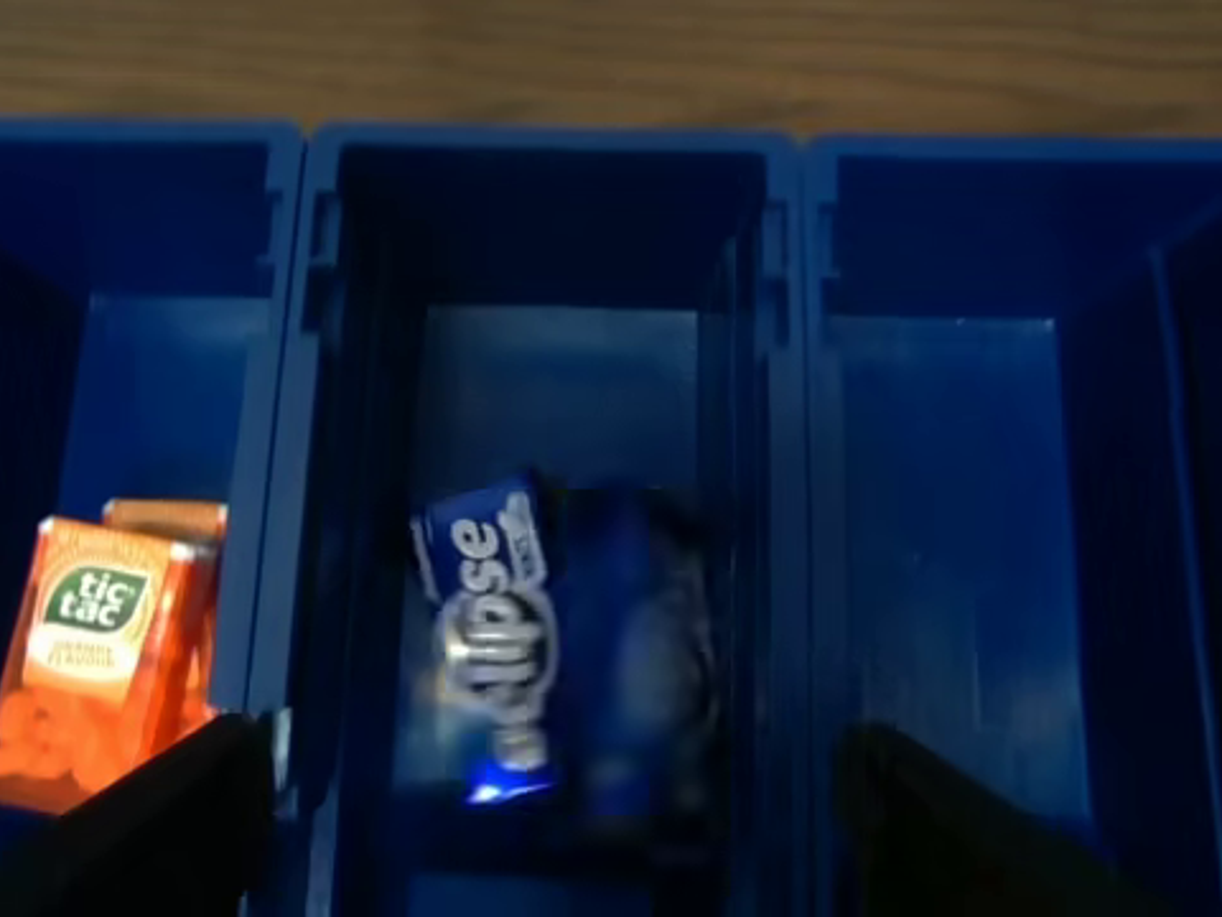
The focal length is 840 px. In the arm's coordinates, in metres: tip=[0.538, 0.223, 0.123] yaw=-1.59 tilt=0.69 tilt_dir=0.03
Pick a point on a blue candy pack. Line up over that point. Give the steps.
Blue candy pack: pixel (528, 648)
Spot straight below the gripper: (581, 678)
Offset right in the picture ~ -0.012 m
Offset up in the picture ~ 0.007 m
Picture right, in the arm's axes = (cos(yaw), sin(yaw)) = (cos(-1.59), sin(-1.59)) = (-0.019, -1.000)
Picture up, in the arm's axes = (-sin(yaw), cos(yaw)) = (1.000, -0.019)
Move = offset right * picture right + offset up * picture up = -0.012 * (-0.019, -1.000) + 0.007 * (1.000, -0.019) = (0.007, 0.012) m
Goal = tip + move = (0.538, 0.223) + (0.007, 0.012) = (0.545, 0.235) m
Length of the move = sqrt(0.007**2 + 0.012**2) = 0.014 m
Lined up before moving (within 0.02 m)? 0.014 < 0.02, so yes
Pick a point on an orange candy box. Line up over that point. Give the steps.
Orange candy box: pixel (90, 655)
Spot straight below the gripper: (581, 678)
Offset right in the picture ~ -0.107 m
Offset up in the picture ~ 0.002 m
Picture right, in the arm's axes = (cos(yaw), sin(yaw)) = (cos(-1.59), sin(-1.59)) = (-0.019, -1.000)
Picture up, in the arm's axes = (-sin(yaw), cos(yaw)) = (1.000, -0.019)
Move = offset right * picture right + offset up * picture up = -0.107 * (-0.019, -1.000) + 0.002 * (1.000, -0.019) = (0.004, 0.107) m
Goal = tip + move = (0.538, 0.223) + (0.004, 0.107) = (0.542, 0.330) m
Length of the move = sqrt(0.004**2 + 0.107**2) = 0.107 m
Lined up before moving (within 0.02 m)? 0.107 >= 0.02, so no
